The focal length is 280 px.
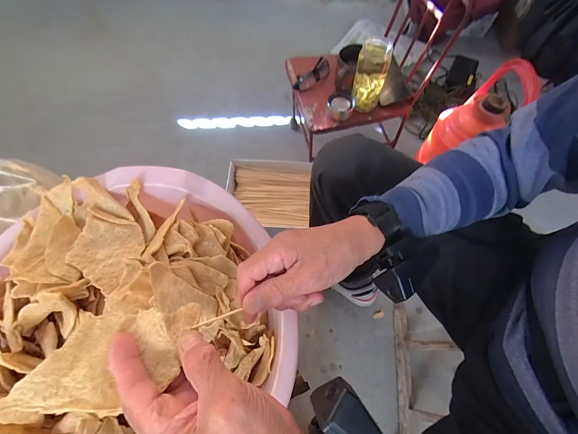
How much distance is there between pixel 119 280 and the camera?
312 mm

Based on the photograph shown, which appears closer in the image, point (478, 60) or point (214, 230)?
point (214, 230)

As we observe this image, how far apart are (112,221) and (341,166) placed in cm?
29.8

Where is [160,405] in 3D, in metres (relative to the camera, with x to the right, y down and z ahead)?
(-0.084, 0.122, 0.185)

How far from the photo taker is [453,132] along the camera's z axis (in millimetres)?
634

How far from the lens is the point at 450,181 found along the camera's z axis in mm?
309

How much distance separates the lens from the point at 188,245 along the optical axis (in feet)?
1.068

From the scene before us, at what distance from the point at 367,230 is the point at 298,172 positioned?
580 millimetres

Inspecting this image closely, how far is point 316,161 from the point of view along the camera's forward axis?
41.0cm

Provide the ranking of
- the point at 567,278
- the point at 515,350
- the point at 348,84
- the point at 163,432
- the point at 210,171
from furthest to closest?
the point at 210,171, the point at 348,84, the point at 515,350, the point at 567,278, the point at 163,432

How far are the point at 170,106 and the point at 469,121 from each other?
101.1cm

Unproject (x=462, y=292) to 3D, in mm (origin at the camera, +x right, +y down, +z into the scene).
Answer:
(225, 97, 368)

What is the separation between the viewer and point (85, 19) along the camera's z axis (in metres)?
1.167

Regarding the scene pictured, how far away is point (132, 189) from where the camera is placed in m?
0.359

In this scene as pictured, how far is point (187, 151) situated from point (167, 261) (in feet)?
2.327

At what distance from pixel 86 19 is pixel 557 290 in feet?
5.453

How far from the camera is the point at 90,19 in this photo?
1.169m

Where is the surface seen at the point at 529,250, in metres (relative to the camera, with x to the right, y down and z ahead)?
(0.301, 0.041, 0.355)

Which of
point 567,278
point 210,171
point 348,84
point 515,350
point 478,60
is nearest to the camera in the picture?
point 567,278

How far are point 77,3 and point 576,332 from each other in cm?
170.4

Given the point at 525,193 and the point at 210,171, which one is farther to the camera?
the point at 210,171

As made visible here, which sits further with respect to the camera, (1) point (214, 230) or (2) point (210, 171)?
(2) point (210, 171)

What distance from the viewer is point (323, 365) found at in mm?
683
